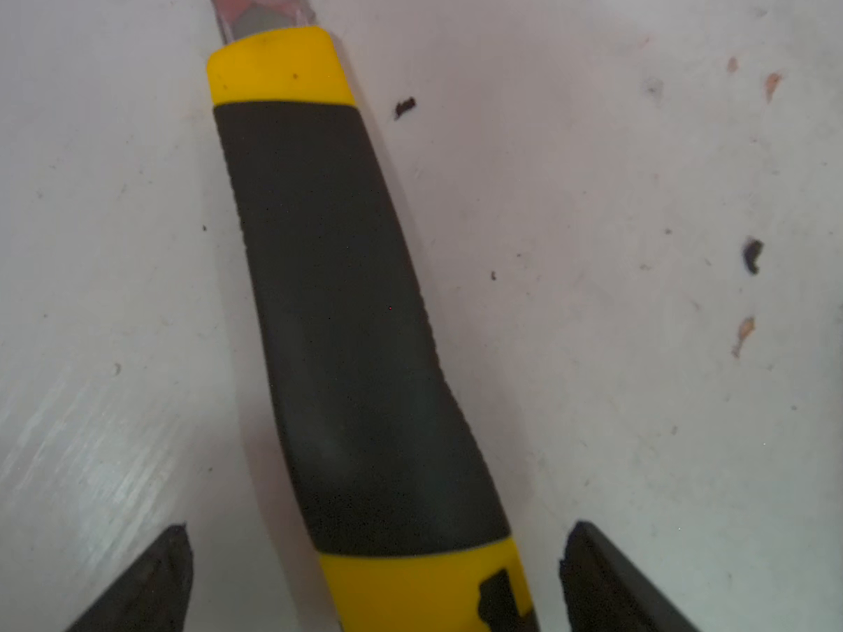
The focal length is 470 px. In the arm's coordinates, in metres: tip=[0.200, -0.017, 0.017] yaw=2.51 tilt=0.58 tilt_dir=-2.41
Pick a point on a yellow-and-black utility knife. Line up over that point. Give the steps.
Yellow-and-black utility knife: pixel (394, 490)
Where the gripper would land: (369, 560)
Error right in the picture ≈ 0.004 m
Error up in the picture ≈ 0.014 m
Picture right, in the arm's axes = (cos(yaw), sin(yaw)) = (cos(2.51), sin(2.51)) = (-0.807, 0.590)
Picture up, in the arm's axes = (-sin(yaw), cos(yaw)) = (-0.590, -0.807)
Move = error right * picture right + error up * picture up = 0.004 * (-0.807, 0.590) + 0.014 * (-0.590, -0.807) = (-0.011, -0.009) m
Target = tip + move = (0.200, -0.017) + (-0.011, -0.009) = (0.189, -0.026) m
Distance to move = sqrt((-0.011)^2 + (-0.009)^2) = 0.014 m
Lined up before the move (within 0.02 m)? 0.014 < 0.02, so yes
